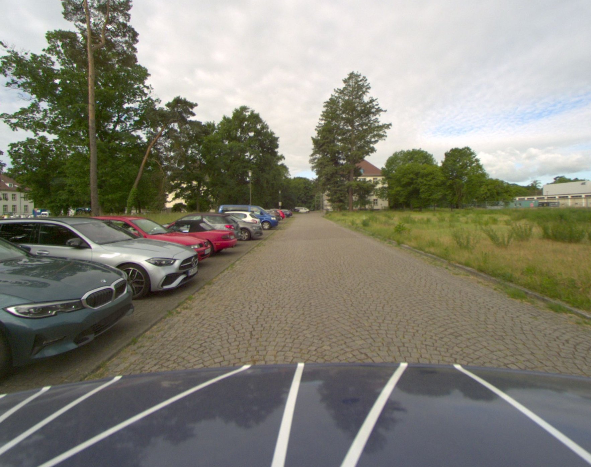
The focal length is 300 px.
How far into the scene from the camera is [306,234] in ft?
59.8

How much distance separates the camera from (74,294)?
3536 millimetres

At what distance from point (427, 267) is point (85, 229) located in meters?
8.11

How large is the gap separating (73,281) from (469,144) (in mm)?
59368

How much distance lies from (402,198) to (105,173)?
5559cm

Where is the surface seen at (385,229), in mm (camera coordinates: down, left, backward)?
(-225, -5138, -17065)

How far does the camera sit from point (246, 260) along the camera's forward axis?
35.2 feet

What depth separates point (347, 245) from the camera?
12.9 meters

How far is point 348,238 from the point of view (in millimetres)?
15789

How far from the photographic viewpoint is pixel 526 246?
10.4m

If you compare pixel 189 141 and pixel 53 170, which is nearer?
pixel 189 141

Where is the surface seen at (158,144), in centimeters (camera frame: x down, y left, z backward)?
(-1410, 2152, -4768)

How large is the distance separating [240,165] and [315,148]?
58.4 ft

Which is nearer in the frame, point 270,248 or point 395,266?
point 395,266

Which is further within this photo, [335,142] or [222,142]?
[335,142]

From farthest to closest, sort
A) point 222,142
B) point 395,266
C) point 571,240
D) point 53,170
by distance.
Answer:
1. point 53,170
2. point 222,142
3. point 571,240
4. point 395,266

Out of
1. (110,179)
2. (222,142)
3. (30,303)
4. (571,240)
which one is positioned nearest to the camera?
(30,303)

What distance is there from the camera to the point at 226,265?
954 cm

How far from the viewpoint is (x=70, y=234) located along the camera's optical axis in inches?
228

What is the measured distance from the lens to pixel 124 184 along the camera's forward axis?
1835 inches

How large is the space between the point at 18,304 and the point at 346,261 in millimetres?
7234

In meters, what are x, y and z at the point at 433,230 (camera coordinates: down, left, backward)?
(-0.17, -7.83, -16.94)

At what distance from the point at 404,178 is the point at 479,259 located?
62239 millimetres
